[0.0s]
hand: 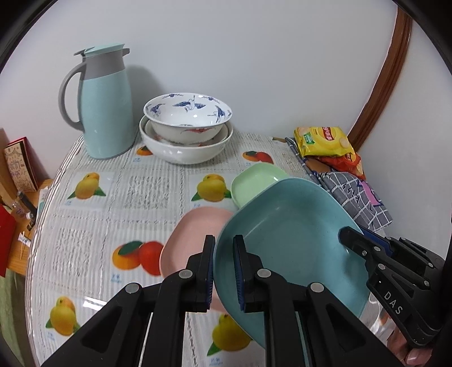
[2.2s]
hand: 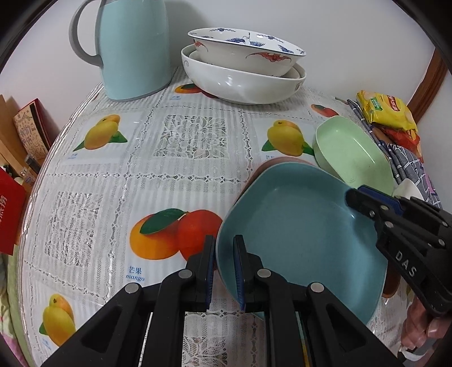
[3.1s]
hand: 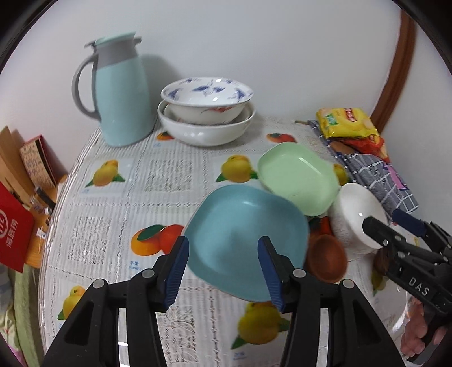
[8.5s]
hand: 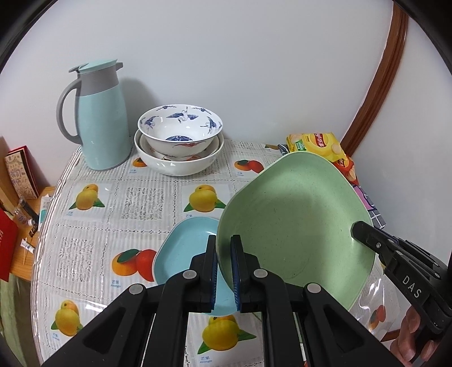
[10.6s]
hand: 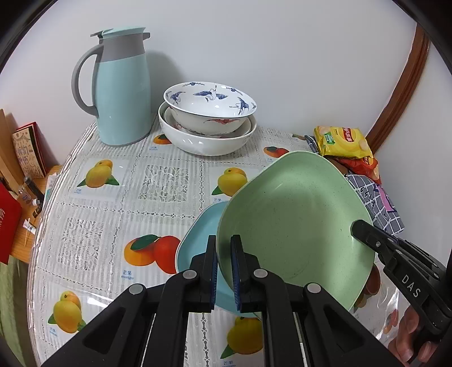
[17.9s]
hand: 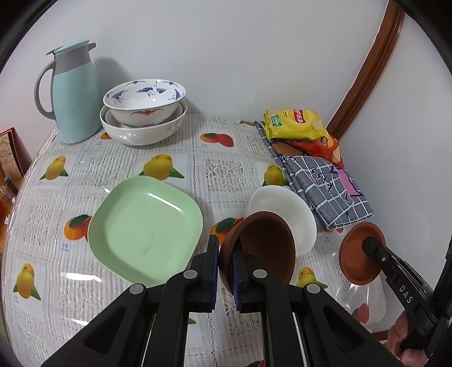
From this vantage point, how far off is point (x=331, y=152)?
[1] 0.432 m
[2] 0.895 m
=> 1
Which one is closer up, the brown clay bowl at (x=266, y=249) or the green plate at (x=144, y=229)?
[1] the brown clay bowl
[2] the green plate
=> 1
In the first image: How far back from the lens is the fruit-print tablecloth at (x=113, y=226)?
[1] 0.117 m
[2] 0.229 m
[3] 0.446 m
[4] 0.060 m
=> 2
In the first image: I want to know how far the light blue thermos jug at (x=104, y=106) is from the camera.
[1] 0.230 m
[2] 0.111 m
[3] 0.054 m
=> 1
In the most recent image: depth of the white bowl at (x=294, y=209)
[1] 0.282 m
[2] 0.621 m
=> 1
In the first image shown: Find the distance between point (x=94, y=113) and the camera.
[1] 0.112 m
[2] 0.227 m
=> 2
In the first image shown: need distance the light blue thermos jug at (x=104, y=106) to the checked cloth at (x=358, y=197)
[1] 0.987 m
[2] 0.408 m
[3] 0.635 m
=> 3
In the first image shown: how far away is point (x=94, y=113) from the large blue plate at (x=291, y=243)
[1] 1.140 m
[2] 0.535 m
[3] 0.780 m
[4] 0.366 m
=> 4
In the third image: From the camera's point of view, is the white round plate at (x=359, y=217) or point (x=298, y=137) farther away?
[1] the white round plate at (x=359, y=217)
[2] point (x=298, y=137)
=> 2
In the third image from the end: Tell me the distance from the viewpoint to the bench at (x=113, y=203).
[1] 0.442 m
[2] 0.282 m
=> 2
